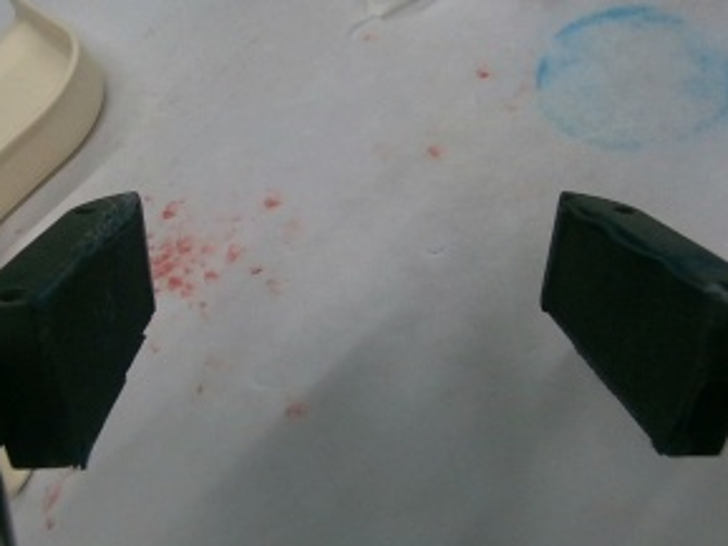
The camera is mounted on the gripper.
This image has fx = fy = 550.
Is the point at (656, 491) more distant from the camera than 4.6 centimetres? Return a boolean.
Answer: True
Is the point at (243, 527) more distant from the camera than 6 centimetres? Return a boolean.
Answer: True
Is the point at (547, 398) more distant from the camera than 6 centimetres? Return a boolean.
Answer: True
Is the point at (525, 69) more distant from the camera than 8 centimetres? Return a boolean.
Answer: True
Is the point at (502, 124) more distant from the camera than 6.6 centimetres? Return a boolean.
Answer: True
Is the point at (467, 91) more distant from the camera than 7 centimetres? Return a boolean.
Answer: True
